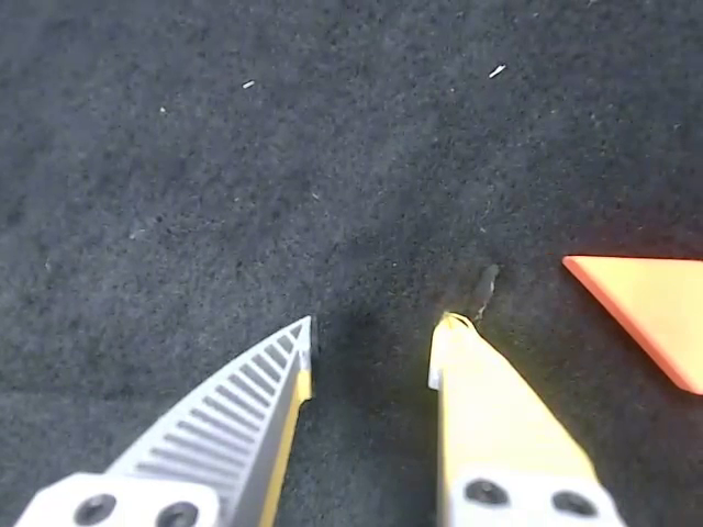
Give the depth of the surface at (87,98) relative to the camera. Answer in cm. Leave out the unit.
13.5
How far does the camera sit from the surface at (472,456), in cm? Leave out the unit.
8.4
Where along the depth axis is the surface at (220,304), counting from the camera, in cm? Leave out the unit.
13.7
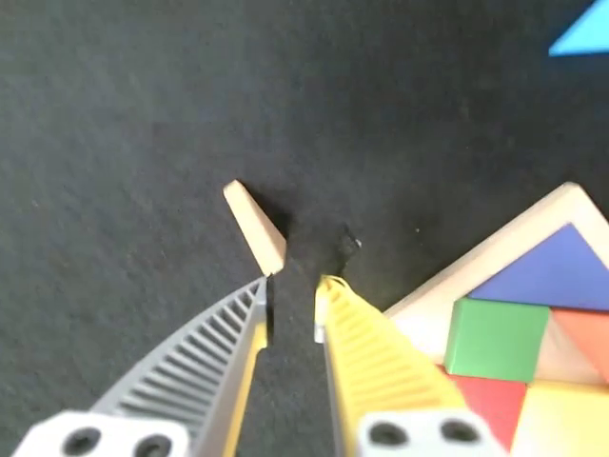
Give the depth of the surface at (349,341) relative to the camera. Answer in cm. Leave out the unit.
10.2
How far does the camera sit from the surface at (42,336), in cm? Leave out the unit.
20.5
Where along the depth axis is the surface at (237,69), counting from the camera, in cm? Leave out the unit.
15.8
